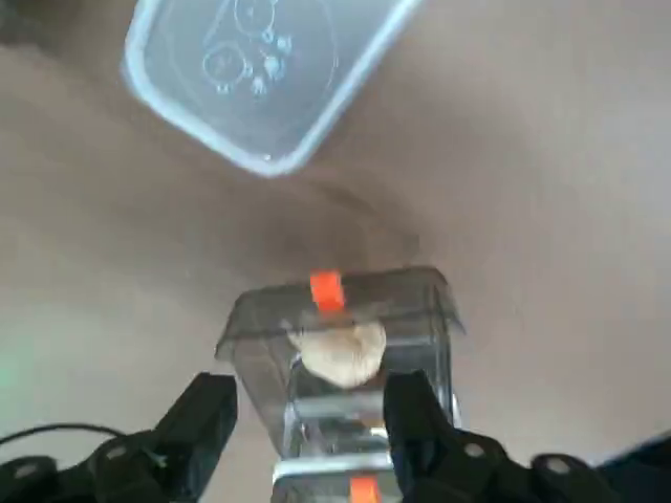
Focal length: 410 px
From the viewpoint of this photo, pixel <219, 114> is 23.7 cm away.
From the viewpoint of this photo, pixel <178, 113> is 23.6 cm away.
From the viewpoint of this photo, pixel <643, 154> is 24.0 cm away.
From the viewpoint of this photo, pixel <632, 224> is 26.8 cm away.
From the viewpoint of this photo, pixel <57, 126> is 24.6 cm away.
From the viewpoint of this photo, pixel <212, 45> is 21.6 cm away.
